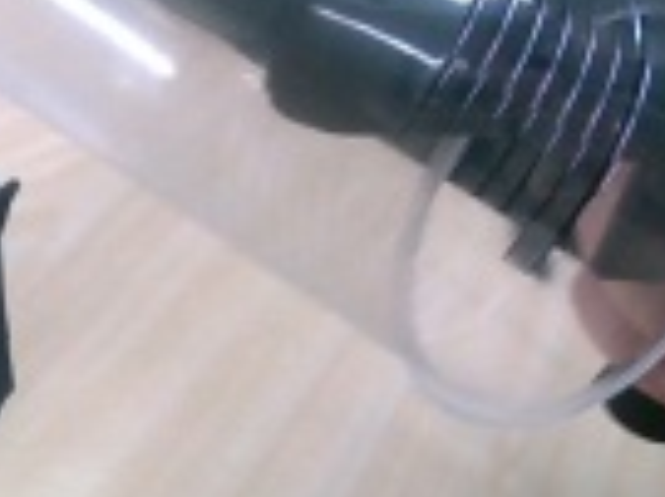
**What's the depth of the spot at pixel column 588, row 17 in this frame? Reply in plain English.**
Around 13.2 centimetres.

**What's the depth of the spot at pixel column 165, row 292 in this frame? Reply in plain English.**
Around 35.5 centimetres.

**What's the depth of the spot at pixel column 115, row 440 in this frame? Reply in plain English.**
Around 29.6 centimetres.

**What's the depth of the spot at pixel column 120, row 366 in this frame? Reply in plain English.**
Around 31.8 centimetres.

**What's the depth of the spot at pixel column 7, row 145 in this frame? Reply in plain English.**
Around 37.6 centimetres.

